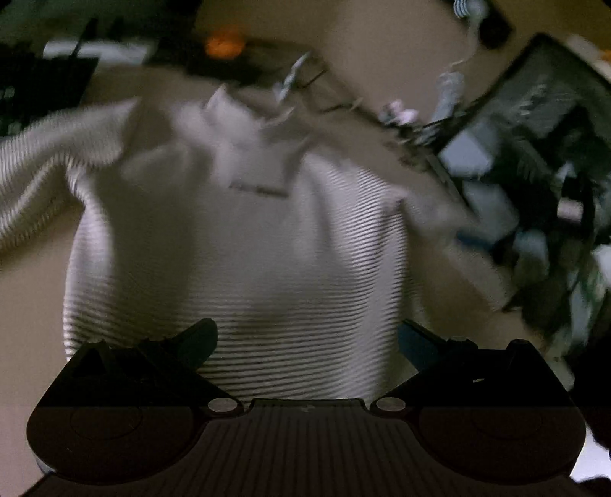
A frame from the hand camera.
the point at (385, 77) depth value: 440 mm
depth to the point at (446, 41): 373 mm
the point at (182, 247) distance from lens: 183 mm
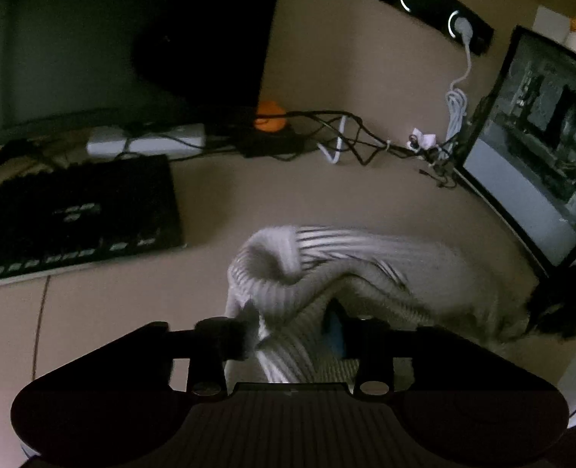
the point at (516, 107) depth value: 443 mm
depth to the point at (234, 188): 358 mm
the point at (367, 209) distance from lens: 396 mm
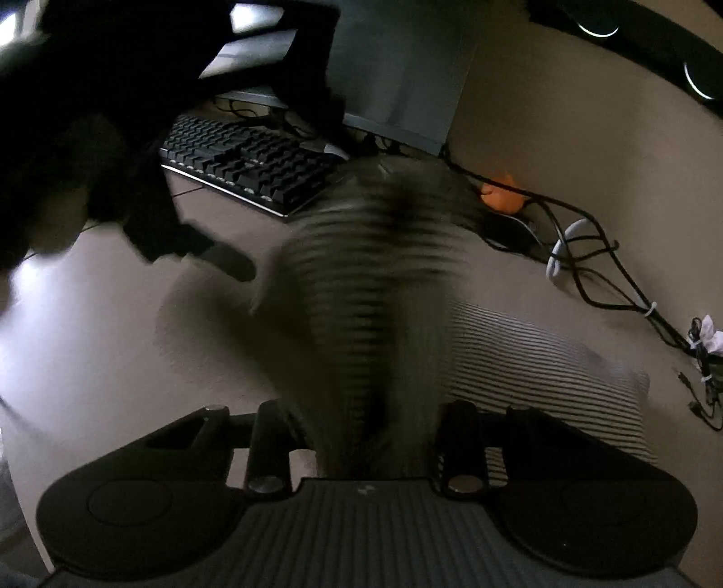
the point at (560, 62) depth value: 280 mm
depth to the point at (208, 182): 349 mm
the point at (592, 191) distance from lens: 336 mm
